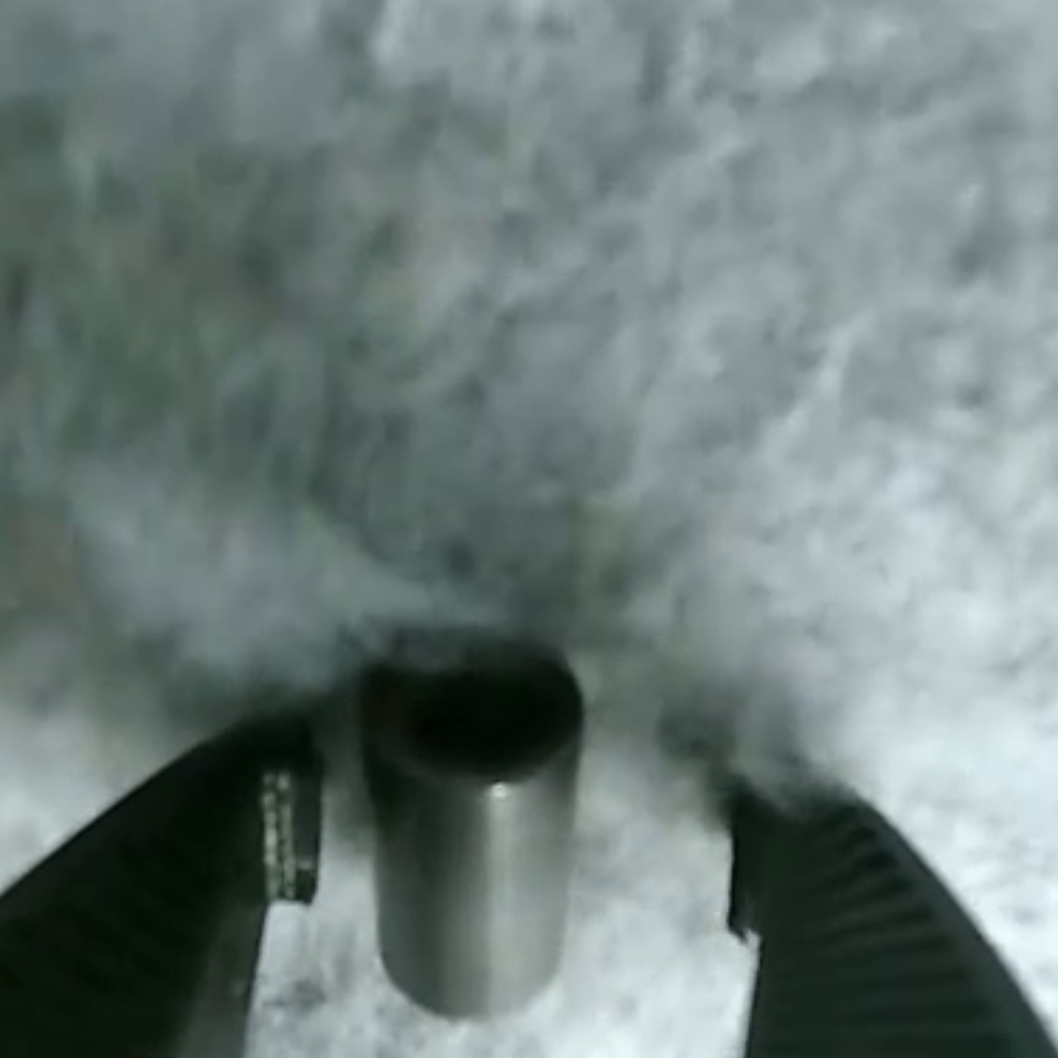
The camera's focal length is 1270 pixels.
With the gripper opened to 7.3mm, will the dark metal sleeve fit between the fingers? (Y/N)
N
